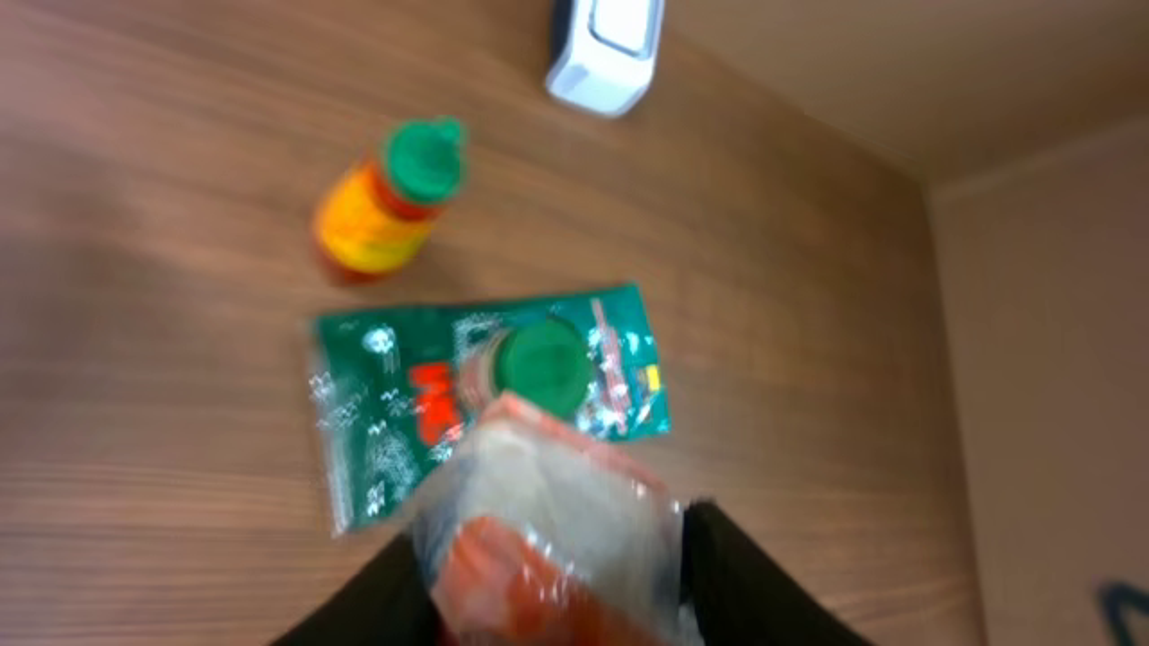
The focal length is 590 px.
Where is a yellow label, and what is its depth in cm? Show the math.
Pixel: (372, 241)
Edge pixels: (331, 194), (404, 260)
Size in the image = sqrt((404 - 331)^2 + (260 - 194)^2) = 98 px
Actual size ≈ 5.5 cm
Distance from the camera = focal length * actual size / size in the image = 590 * 5.5 / 98 = 33.1 cm
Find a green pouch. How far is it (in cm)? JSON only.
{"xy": [392, 350], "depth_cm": 39.8}
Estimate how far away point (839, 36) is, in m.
0.67
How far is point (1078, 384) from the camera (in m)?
0.79
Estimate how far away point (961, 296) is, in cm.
91.5
